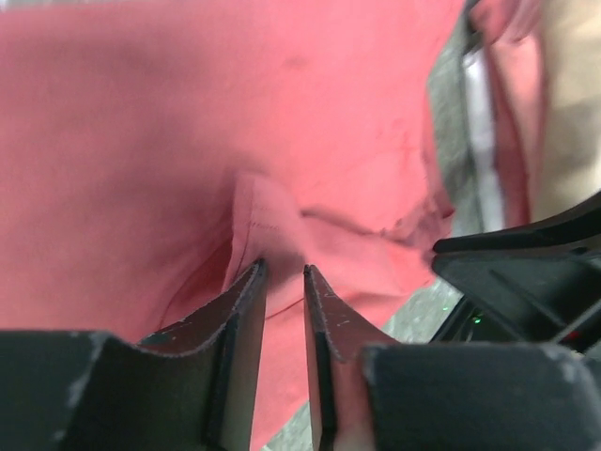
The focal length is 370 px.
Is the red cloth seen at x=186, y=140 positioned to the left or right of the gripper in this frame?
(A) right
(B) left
(B)

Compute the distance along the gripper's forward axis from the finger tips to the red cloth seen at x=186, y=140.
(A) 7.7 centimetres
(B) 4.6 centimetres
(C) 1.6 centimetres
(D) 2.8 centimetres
(B)

